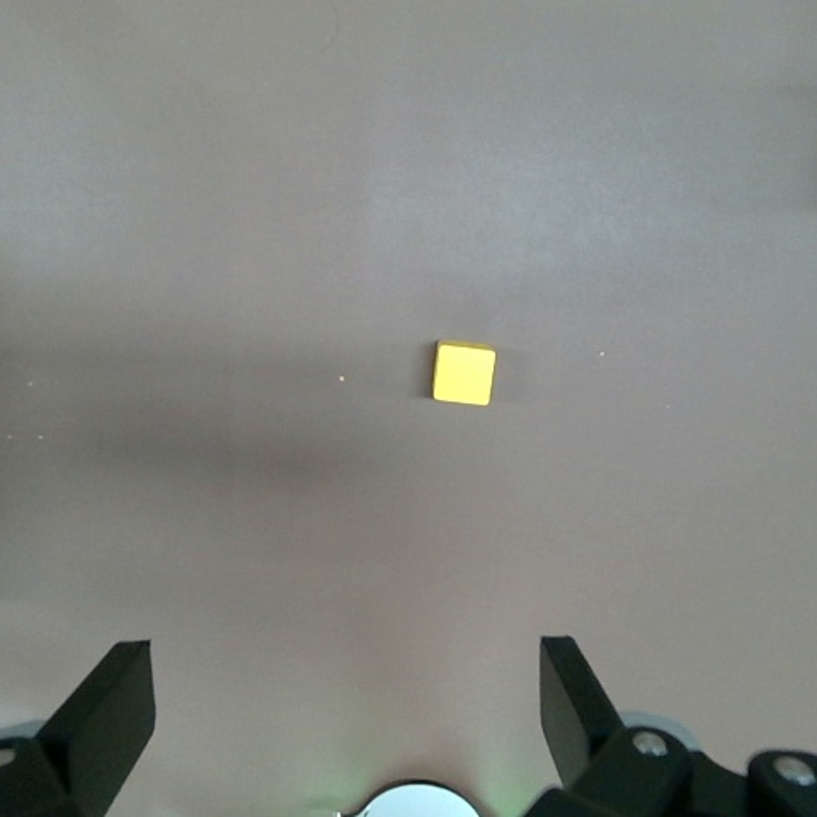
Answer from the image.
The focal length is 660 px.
How far is it, along the gripper's heading, from the fingertips to the yellow block?
a) 80.4 centimetres
b) 43.1 centimetres
b) 43.1 centimetres
Side offset from my fingertips to the yellow block?
a) left 8.0 centimetres
b) right 8.0 centimetres
b) right 8.0 centimetres
how much up/down does the arm need to go, in the gripper frame, to face the yellow block straight on
a) up 5.1 centimetres
b) down 5.1 centimetres
a) up 5.1 centimetres
